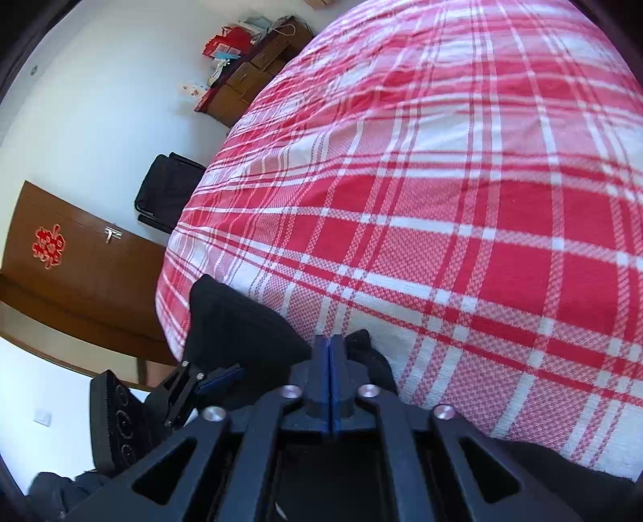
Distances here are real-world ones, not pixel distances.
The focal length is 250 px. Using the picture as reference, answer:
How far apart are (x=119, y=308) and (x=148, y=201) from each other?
2.641 feet

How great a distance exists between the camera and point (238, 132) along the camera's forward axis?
0.463 meters

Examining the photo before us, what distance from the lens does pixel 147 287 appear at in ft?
4.695

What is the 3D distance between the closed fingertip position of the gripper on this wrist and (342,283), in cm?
3.6

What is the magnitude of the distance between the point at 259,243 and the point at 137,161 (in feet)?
6.716

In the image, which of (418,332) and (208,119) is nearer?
(418,332)

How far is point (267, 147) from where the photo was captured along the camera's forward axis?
1.016 feet

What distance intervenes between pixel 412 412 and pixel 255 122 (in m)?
0.532

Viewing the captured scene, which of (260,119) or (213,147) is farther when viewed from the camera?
(213,147)

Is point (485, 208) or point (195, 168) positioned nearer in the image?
point (485, 208)

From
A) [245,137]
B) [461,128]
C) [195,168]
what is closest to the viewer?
[461,128]

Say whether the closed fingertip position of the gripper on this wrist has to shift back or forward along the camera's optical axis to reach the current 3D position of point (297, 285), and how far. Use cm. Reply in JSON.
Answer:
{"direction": "forward", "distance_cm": 4.0}

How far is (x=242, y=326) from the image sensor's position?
7.05 inches

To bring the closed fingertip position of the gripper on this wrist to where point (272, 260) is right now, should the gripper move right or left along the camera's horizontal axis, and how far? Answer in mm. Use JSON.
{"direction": "left", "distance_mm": 42}

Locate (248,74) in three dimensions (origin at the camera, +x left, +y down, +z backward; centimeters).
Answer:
(54.0, -144.8, -128.3)

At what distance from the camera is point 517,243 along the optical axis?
8.1 centimetres

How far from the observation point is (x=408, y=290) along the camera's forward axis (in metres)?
0.113

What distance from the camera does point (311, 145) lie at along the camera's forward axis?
0.228 metres

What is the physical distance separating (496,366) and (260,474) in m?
0.089

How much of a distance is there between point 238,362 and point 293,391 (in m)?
0.123

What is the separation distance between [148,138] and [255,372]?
2179 mm

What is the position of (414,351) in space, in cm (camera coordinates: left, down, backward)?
(-4.1, 3.4, -10.2)

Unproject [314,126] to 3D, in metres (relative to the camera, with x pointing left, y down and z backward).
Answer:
(0.009, -0.167, -0.242)

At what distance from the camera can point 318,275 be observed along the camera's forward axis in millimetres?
159

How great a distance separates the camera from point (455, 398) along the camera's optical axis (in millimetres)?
83

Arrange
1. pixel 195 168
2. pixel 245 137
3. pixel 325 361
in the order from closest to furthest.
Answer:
pixel 325 361 → pixel 245 137 → pixel 195 168

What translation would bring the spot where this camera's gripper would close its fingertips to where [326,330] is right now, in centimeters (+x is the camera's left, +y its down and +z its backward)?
(-0.1, -0.5, -1.2)
